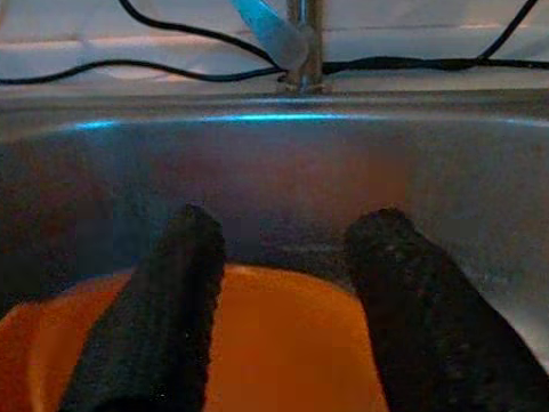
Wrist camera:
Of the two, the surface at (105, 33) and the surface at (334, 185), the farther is the surface at (105, 33).
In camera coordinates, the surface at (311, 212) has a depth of 35 cm.
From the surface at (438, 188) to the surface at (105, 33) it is 32 cm.
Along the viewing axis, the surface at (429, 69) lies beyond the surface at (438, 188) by 5 cm.
